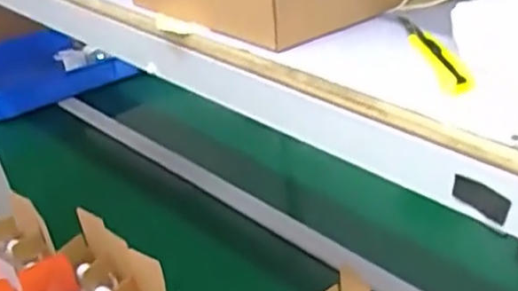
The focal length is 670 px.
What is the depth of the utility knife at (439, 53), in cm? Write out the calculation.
Opposite edges: (404, 16), (456, 95)
Physical size across the line of sight ≈ 6.9 cm
Size in the image = √((456 - 404)² + (95 - 16)²) = 95 px
Depth = focal length · physical size / size in the image = 670 · 6.9 / 95 = 48.7 cm
